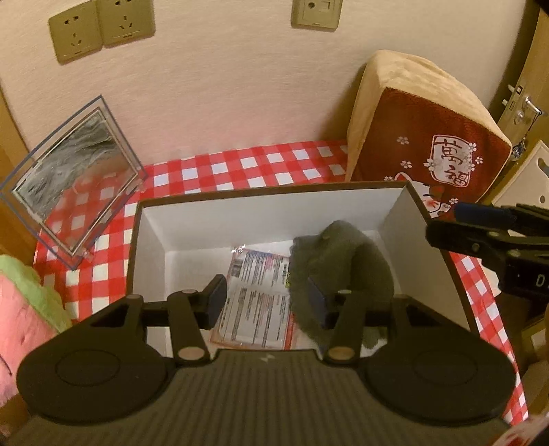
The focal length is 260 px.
Query: In this picture, how far from the camera is the packet seen at (257, 303)? (in cm) Tell me briefly.
Result: The packet seen at (257, 303) sits about 31.2 centimeters away.
Query: Judging from the image, how far is the packet seen at (257, 303) from the box seen at (151, 253)? (in cm) Tell me briefly.
Result: Somewhere around 14.5 centimeters.
Query: Tell me how far it is between the spot at pixel (296, 54) and the spot at pixel (351, 145). (in cm) Tell me briefly.
Result: Looks like 18.3 centimeters.
Query: In this picture, how far from the camera is the spot at pixel (296, 54)? (in cm) Tell me briefly.
Result: It's about 36.7 centimeters away.
